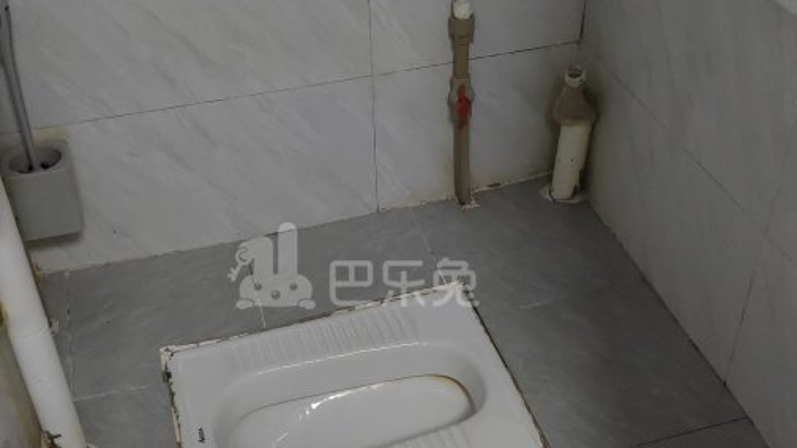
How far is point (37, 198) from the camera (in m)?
1.470
